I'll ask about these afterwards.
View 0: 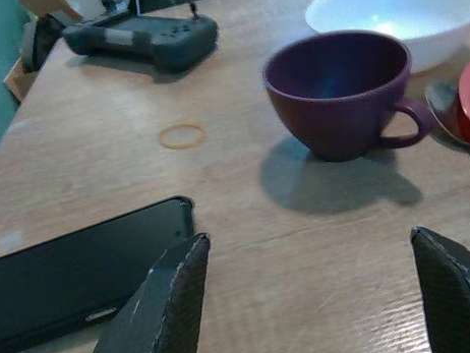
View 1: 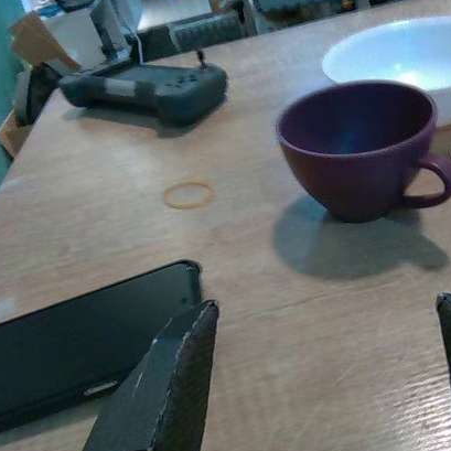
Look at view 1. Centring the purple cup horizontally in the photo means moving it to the left.
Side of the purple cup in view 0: right.
